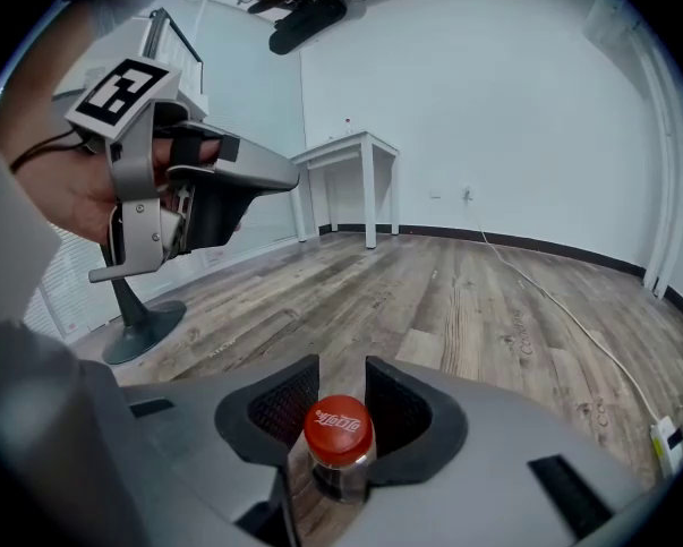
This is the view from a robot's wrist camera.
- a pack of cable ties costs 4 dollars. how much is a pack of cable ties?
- 4 dollars
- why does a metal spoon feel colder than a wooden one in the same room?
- metal conducts heat away from your hand faster than wood does.
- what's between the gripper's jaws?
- a bottle with a red cap
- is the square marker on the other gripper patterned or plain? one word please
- patterned
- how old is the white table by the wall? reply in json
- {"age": null, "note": "can't tell from the photo"}
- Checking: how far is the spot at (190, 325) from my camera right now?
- 19.1 in
